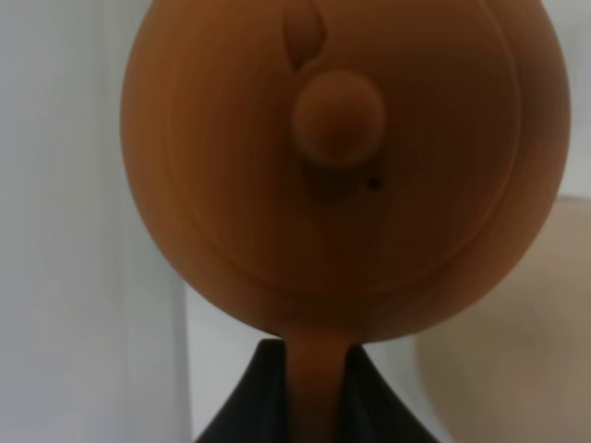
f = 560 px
Query: Estimate the distance between the camera and pixel x=45, y=246.
Result: That's 0.308 m.
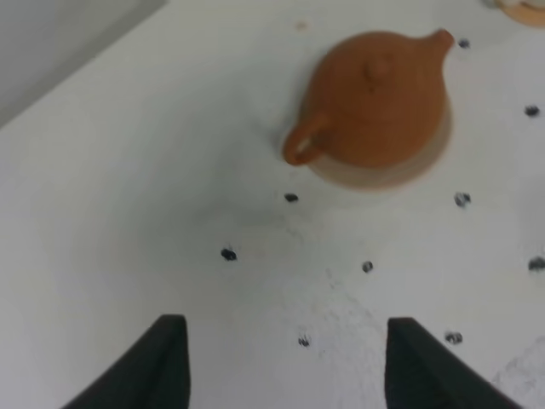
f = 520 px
Query: Estimate the distance between the camera and the teapot at x=379, y=97.
Result: That's 0.318 m.
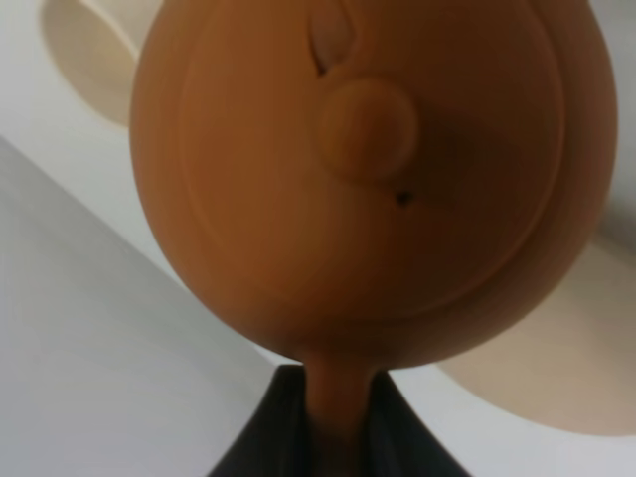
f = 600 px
Query: Estimate the distance between the camera and pixel x=19, y=227.
Result: That's 0.423 m.
